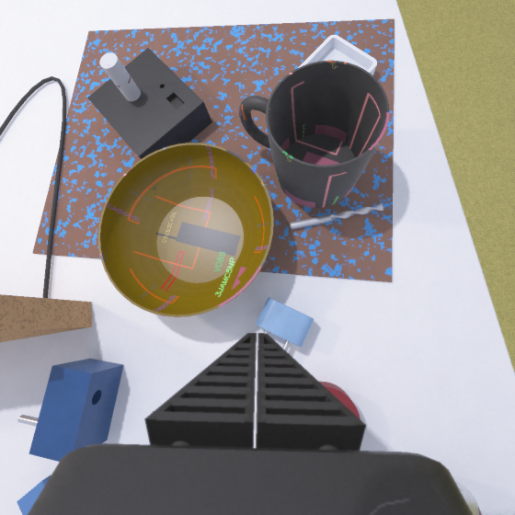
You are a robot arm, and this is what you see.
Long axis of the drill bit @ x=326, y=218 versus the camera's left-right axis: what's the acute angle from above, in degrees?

About 10 degrees

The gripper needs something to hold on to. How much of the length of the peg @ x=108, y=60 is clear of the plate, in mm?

About 38 millimeters

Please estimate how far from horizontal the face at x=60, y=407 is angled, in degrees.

About 0 degrees

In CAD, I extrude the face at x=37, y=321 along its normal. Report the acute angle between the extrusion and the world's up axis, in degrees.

About 90 degrees

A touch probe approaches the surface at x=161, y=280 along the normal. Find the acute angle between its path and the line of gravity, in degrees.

About 42 degrees

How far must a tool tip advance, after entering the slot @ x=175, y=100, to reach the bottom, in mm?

About 6 millimeters

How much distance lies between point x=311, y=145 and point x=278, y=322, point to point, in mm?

About 168 millimeters

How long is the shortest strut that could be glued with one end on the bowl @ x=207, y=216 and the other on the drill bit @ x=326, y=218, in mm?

About 29 millimeters

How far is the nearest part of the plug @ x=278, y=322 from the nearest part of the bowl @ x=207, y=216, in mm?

About 23 millimeters

